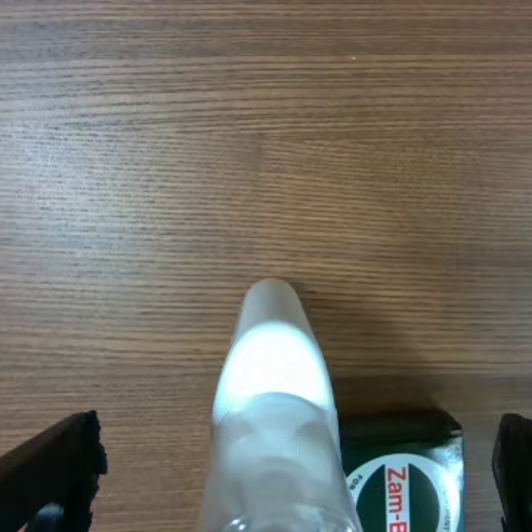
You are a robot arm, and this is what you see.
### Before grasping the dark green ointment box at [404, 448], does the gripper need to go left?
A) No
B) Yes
A

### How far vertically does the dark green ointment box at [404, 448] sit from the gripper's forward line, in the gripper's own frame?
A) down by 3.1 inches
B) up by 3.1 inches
A

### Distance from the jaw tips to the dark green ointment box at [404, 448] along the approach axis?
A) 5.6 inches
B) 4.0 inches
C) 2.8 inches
C

